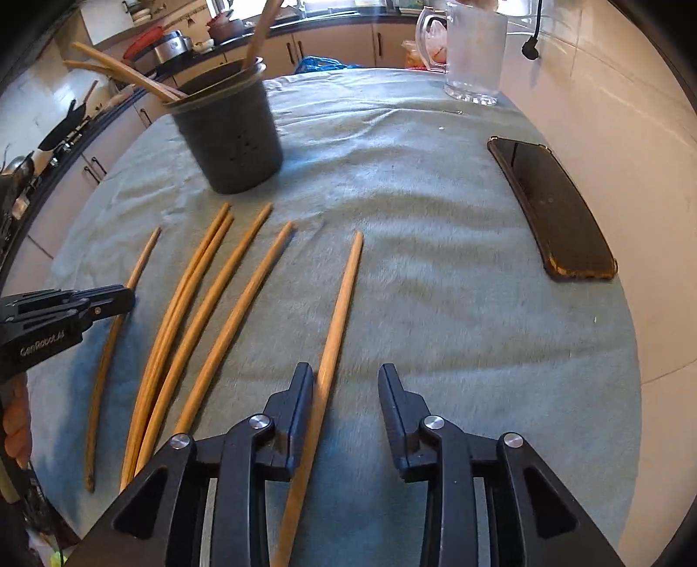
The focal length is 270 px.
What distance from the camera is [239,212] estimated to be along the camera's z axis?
190 mm

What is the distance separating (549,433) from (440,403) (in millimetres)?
70

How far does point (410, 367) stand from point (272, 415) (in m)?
0.072

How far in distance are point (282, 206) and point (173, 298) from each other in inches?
4.08

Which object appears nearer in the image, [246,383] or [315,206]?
[246,383]

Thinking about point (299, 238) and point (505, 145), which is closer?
point (299, 238)

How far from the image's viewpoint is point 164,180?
0.780 ft

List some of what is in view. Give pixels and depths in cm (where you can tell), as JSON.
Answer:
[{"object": "black phone", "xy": [553, 210], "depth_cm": 15.3}, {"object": "glass jug", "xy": [471, 52]}]

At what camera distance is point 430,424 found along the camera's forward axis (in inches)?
2.99

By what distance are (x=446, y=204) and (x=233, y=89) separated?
16.8cm

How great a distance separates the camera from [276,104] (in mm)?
285

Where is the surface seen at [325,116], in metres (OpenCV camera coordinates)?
(-0.020, -0.205, 0.246)

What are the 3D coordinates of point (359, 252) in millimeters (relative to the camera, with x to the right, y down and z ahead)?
(10, -29, 160)

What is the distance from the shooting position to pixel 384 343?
0.441 ft

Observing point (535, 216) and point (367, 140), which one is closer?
point (535, 216)

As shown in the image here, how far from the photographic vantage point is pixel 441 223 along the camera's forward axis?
0.164m

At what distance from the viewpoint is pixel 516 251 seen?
0.150m

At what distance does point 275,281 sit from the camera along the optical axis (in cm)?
15.8
